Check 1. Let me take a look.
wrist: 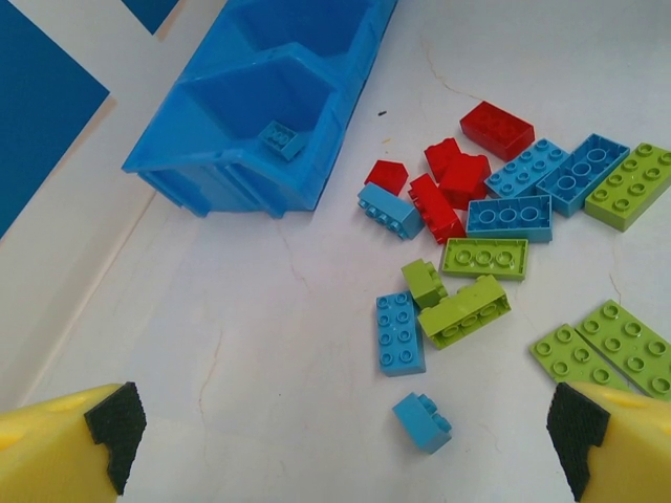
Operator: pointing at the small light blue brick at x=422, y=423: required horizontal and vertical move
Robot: 55 millimetres to the right / 151 millimetres down
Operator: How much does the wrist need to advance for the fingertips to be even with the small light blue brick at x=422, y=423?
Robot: 129 millimetres
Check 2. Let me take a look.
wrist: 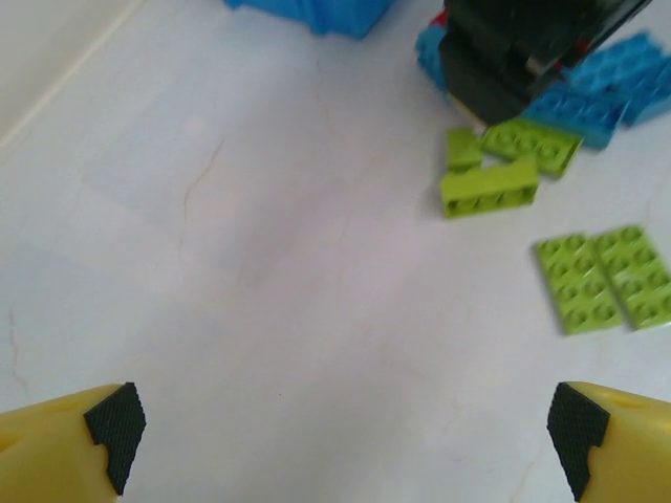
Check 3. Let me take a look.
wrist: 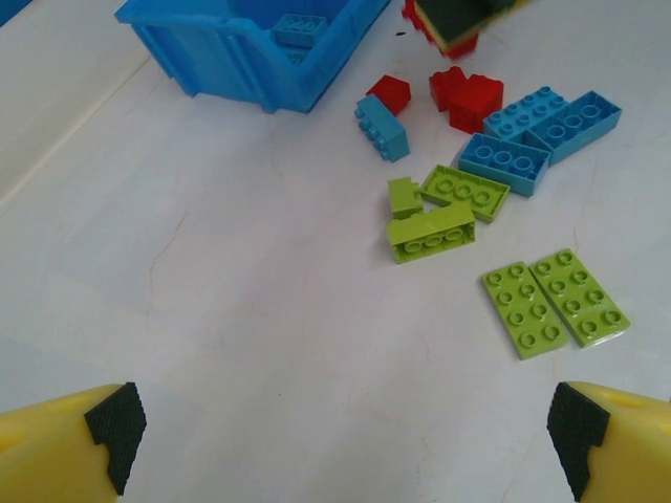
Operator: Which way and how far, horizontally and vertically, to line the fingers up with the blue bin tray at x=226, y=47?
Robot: 111 millimetres to the left / 78 millimetres up
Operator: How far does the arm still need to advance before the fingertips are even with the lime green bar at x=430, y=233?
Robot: 209 millimetres
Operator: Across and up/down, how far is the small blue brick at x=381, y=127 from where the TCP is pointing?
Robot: 37 millimetres to the right / 12 millimetres up
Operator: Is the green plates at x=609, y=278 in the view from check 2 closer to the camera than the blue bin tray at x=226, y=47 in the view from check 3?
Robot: yes
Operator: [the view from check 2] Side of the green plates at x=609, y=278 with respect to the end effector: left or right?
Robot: right
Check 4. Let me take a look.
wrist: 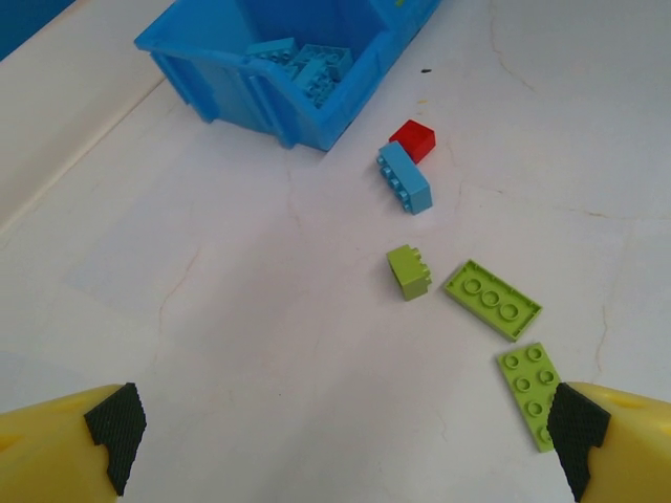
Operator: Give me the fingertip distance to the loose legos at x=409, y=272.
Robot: 226 millimetres
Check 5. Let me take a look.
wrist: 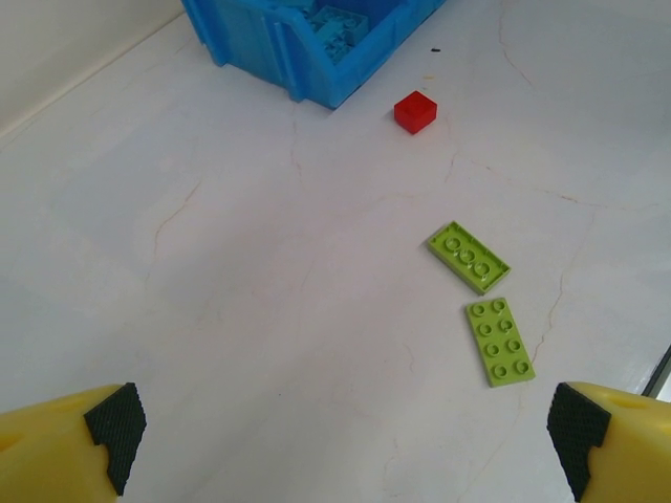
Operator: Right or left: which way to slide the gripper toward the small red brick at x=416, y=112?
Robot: right
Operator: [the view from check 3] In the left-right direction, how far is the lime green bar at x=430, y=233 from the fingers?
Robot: 66 millimetres to the right
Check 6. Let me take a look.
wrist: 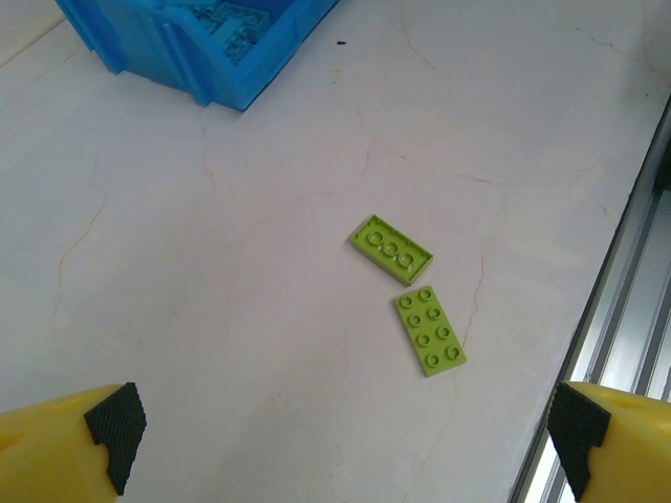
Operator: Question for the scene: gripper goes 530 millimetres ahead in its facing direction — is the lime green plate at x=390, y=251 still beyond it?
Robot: no
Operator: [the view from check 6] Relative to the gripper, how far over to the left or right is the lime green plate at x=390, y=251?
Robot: 42 millimetres to the right
